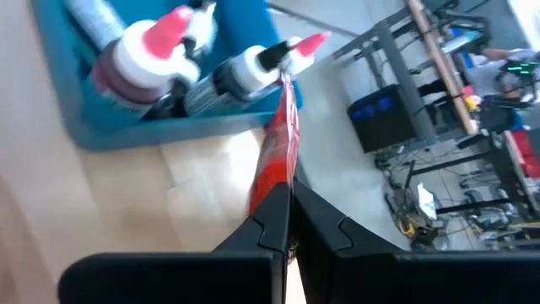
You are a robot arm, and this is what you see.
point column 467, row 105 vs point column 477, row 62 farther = point column 477, row 62
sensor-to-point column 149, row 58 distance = 0.13 meters
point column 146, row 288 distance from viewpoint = 0.03 meters
